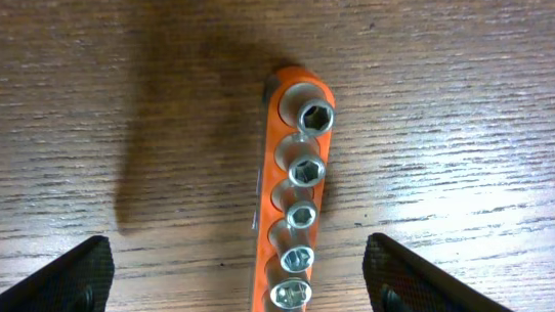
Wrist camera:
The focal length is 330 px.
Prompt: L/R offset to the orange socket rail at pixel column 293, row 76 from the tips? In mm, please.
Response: 13 millimeters right.

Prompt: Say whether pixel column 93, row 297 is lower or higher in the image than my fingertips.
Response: Lower.

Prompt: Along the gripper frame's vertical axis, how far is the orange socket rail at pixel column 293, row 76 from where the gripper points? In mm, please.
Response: 50 millimeters up.

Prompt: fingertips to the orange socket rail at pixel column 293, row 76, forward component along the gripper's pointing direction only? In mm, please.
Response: 7 millimeters.

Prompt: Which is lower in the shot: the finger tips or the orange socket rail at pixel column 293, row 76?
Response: The finger tips.

